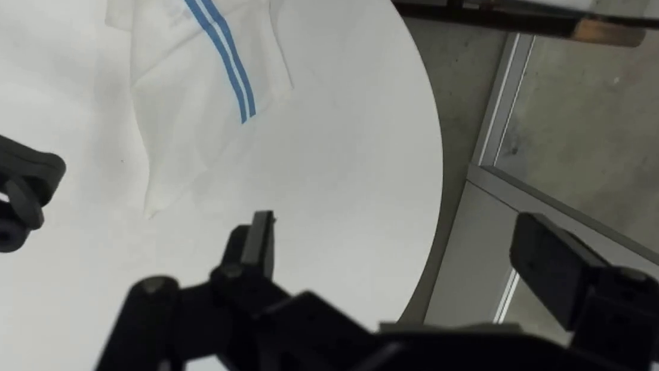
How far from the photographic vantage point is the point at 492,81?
4.922 ft

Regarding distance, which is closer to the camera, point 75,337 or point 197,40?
point 197,40

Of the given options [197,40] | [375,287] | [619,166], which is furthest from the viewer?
[619,166]

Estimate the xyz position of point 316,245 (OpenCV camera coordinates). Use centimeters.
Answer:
(-2.0, 9.0, 65.1)

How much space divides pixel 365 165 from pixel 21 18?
1.442 ft

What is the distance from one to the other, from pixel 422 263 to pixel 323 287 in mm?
173

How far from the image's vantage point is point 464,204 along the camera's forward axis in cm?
166.0

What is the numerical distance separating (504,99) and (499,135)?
12.9 centimetres

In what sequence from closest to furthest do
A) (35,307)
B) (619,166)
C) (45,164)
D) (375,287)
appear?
(45,164) → (35,307) → (375,287) → (619,166)

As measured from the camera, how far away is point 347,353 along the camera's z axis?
0.273 feet

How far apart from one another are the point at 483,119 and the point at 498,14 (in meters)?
0.601

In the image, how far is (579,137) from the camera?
159.2 centimetres

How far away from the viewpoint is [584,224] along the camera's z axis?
3.971 ft

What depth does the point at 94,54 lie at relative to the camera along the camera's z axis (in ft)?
1.546

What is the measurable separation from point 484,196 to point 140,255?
1.272 meters

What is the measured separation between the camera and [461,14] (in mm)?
1047

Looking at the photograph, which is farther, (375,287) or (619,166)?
(619,166)

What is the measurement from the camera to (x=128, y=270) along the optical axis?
1.889 feet

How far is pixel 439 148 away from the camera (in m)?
0.654

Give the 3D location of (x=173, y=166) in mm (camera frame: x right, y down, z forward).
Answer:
(-196, -24, 541)

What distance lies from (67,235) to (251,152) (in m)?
0.250

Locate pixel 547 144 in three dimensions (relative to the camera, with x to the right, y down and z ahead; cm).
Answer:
(78.9, -14.8, 162.4)
